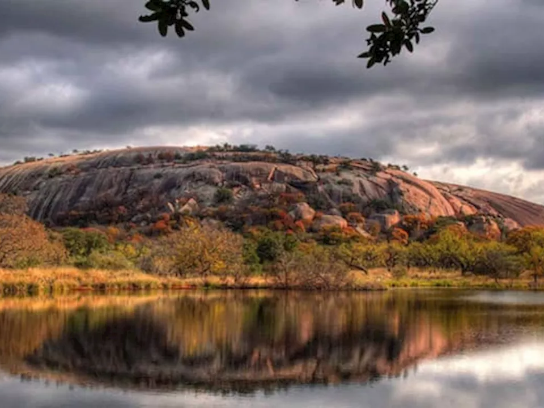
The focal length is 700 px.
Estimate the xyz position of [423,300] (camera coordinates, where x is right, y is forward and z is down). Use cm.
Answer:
(994, 4597, 634)

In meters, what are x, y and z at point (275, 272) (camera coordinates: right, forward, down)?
(0.30, 57.42, 5.57)

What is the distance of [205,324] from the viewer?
29.7 m

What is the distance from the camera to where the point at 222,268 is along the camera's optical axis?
2282 inches

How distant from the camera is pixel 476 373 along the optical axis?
19.7 meters

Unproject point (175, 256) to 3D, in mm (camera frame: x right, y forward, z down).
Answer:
(-8134, 59612, 4467)

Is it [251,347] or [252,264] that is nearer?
[251,347]

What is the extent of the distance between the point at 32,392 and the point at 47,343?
24.7ft

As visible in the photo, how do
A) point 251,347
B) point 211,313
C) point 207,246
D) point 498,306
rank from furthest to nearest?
1. point 207,246
2. point 498,306
3. point 211,313
4. point 251,347

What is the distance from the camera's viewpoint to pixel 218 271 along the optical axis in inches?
2299

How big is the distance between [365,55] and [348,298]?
4325cm

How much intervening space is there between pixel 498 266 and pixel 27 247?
4705 cm

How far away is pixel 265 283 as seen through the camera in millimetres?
57409

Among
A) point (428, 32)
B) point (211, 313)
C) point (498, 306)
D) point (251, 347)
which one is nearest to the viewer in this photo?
point (428, 32)

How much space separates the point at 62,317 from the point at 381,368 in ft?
55.7

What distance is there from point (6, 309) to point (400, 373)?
2235 cm

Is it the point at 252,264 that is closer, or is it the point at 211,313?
the point at 211,313

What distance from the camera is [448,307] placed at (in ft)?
131

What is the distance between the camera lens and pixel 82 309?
35546mm

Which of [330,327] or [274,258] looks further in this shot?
[274,258]

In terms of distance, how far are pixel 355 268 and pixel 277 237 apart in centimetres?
848

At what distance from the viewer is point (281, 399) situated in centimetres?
1602

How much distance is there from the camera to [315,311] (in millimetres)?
36827
